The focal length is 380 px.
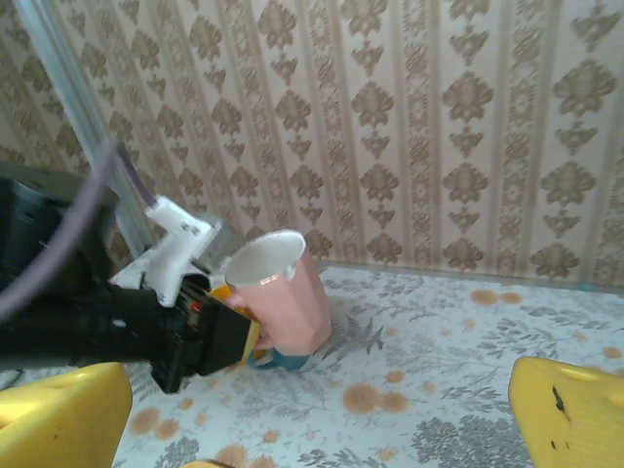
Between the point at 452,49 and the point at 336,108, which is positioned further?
the point at 336,108

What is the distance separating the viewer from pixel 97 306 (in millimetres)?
244

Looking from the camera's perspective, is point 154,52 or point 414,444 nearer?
point 414,444

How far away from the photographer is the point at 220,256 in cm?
29.9

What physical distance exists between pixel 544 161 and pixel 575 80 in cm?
11.2

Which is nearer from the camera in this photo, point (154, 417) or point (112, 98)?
point (154, 417)

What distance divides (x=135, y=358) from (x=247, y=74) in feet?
1.752

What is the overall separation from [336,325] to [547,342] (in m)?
0.296

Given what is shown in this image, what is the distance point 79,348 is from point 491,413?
1.405 feet

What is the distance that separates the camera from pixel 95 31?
2.393ft

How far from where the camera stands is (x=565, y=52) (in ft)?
1.567

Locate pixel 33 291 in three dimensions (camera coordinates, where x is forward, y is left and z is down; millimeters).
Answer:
(207, 154, 31)

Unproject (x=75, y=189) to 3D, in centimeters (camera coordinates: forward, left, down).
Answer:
(22.7, 14.4, -2.6)

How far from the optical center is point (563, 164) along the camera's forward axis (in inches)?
21.37

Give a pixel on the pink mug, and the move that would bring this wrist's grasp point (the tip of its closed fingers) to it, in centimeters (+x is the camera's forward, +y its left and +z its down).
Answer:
(280, 293), offset (24.3, 3.2, 1.7)

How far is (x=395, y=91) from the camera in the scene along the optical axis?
1.903ft

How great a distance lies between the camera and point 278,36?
23.78 inches

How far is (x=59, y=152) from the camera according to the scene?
2.633 ft
